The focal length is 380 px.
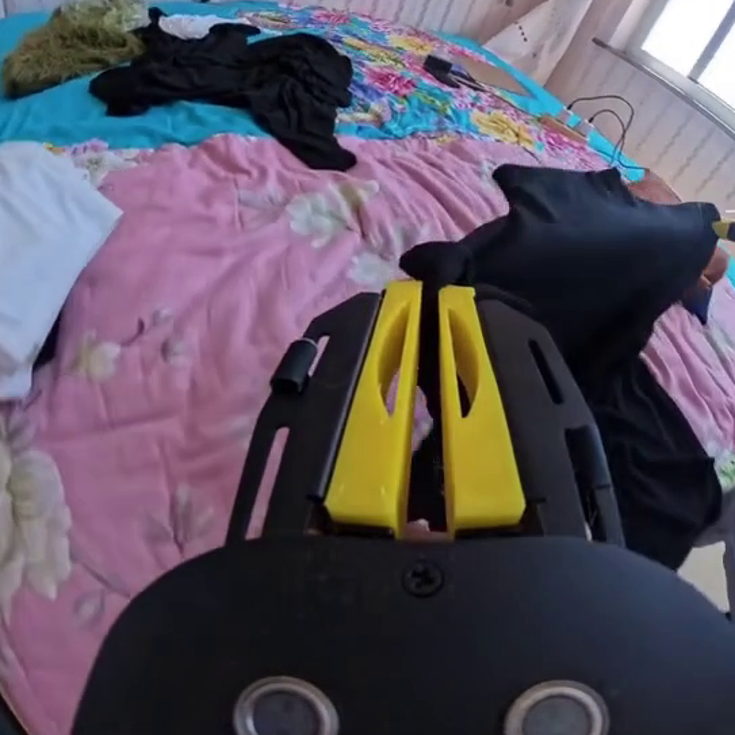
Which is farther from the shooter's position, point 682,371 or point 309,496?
point 682,371

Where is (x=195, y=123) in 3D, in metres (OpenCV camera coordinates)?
(-0.324, -0.402, 0.550)

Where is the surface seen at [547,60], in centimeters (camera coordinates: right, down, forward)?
(96.0, -167.7, 147.5)

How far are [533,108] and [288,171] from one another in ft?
3.57

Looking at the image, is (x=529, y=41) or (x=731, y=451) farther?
(x=529, y=41)

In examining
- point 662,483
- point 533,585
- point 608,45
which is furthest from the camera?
point 608,45

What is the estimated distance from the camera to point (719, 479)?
0.45 meters

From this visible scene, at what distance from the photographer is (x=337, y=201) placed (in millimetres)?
521

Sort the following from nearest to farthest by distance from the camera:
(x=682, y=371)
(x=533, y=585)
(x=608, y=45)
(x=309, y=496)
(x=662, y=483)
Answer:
(x=533, y=585) < (x=309, y=496) < (x=662, y=483) < (x=682, y=371) < (x=608, y=45)

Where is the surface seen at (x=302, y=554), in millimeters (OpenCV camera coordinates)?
(-11, 30, 59)

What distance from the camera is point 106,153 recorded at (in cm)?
46.1

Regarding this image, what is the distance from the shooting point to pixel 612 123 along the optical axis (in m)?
1.44

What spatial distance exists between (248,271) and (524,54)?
204.0 centimetres

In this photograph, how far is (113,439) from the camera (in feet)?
1.01

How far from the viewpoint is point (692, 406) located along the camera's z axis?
18.46 inches

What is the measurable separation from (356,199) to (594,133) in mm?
1179

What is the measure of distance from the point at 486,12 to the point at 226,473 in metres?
2.29

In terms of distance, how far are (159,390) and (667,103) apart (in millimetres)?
2217

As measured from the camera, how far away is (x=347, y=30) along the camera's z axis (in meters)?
1.03

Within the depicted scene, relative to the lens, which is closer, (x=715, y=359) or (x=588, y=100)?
(x=715, y=359)

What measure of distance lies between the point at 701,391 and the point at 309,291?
66.0 centimetres

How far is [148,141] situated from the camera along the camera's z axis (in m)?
0.50

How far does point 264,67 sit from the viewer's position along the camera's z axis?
65.0 cm
